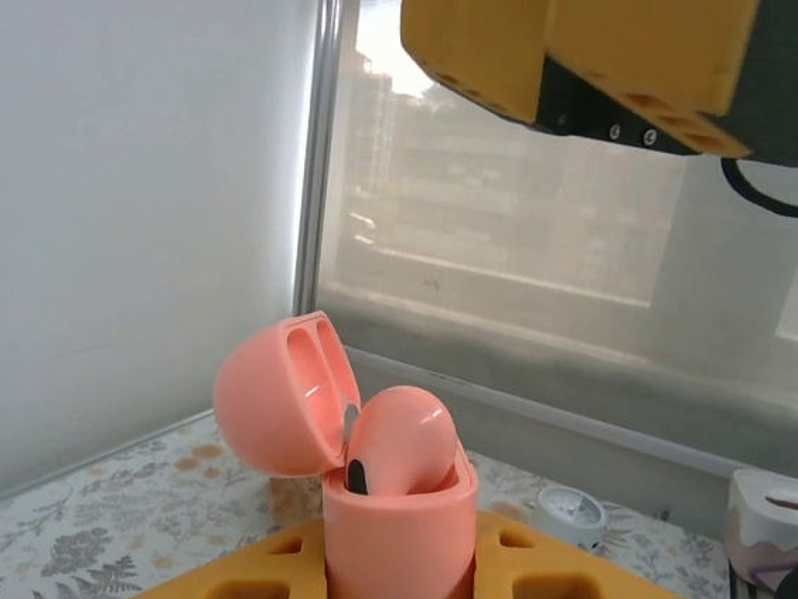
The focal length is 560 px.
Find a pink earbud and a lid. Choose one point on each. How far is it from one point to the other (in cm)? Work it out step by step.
Pink earbud: at (402, 446), depth ~ 7.2 cm
Lid: at (286, 390), depth ~ 6.8 cm
Difference across the image ~ 1.6 cm
Depth difference = 7.2 - 6.8 = 0.4 cm
Straight-line distance = sqrt(difference across the image**2 + depth difference**2) = sqrt(1.6**2 + 0.4**2) = 1.6 cm
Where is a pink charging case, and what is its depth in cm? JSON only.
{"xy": [399, 551], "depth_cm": 6.8}
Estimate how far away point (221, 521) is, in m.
0.61
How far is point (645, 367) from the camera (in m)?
0.81
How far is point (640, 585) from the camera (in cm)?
6.7
